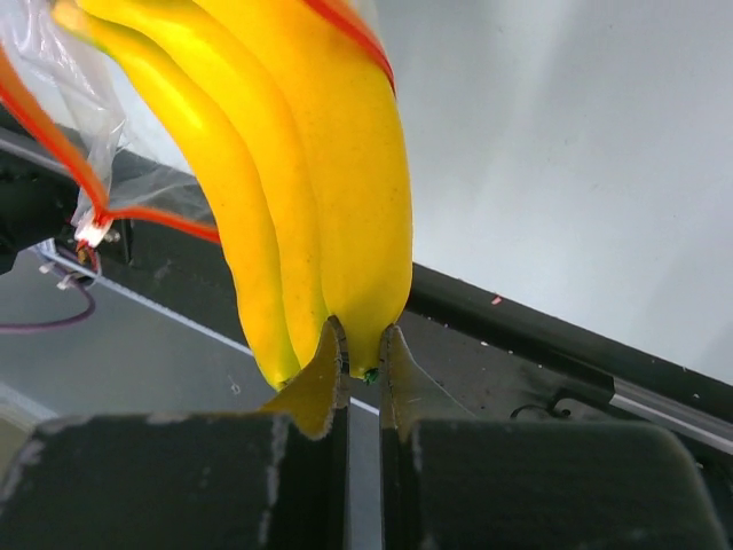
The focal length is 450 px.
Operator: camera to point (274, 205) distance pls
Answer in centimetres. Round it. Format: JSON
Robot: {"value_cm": 16}
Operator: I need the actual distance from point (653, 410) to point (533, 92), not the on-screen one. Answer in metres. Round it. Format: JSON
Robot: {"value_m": 0.24}
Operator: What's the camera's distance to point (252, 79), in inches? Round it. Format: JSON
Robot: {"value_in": 6}
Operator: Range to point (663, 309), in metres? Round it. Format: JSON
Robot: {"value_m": 0.29}
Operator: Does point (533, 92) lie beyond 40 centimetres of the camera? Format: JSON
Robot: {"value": false}
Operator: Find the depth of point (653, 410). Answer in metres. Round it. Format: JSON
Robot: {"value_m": 0.32}
